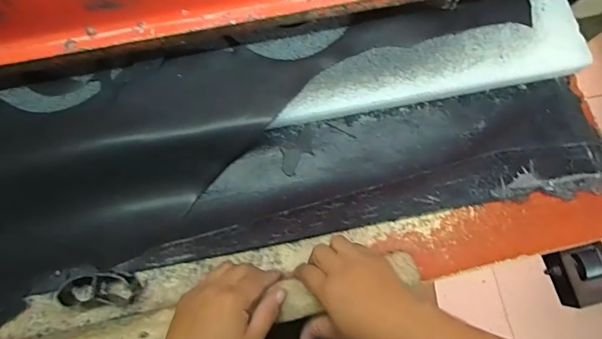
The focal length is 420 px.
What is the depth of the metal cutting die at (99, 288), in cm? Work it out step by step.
Edge pixels: (57, 290), (142, 289)
Physical span ~ 9.2 cm
Span in pixels = sqrt((142 - 57)**2 + (290 - 289)**2) = 85 px
Depth = focal length * physical span / span in pixels = 420 * 9.2 / 85 = 45.5 cm
